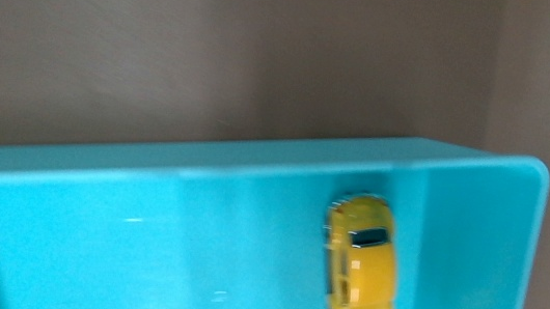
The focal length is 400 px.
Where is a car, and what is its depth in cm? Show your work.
Location: (361, 264)
Endpoints: (328, 265), (396, 264)
Size in pixels = √((396 - 328)² + (265 - 264)²) = 68 px
Actual size ≈ 4.5 cm
Depth = focal length · actual size / size in pixels = 400 · 4.5 / 68 = 26.5 cm
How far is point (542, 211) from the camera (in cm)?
19.7
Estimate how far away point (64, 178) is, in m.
0.149
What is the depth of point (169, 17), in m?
0.229
